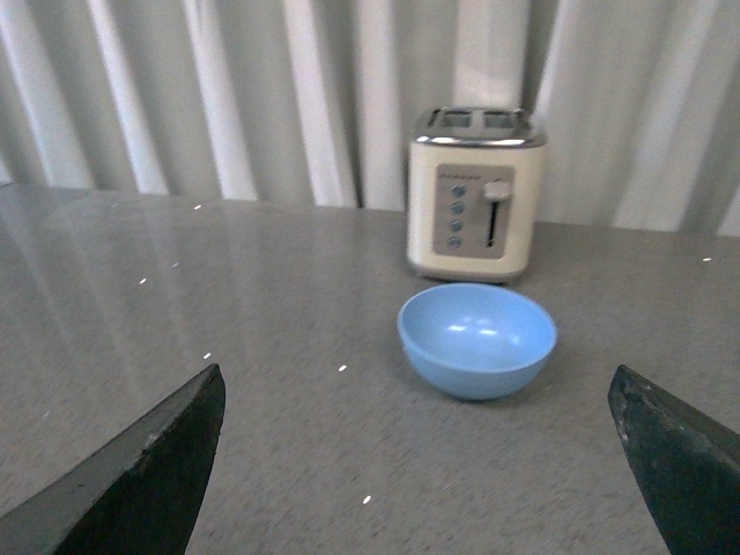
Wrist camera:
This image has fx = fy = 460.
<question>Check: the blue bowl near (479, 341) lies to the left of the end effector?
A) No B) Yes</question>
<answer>A)</answer>
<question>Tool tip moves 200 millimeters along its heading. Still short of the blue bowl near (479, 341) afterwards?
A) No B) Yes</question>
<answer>B)</answer>
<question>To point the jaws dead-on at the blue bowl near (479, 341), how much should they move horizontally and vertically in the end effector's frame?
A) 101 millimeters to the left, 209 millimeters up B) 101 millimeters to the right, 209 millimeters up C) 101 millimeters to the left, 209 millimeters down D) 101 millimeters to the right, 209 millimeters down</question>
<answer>D)</answer>
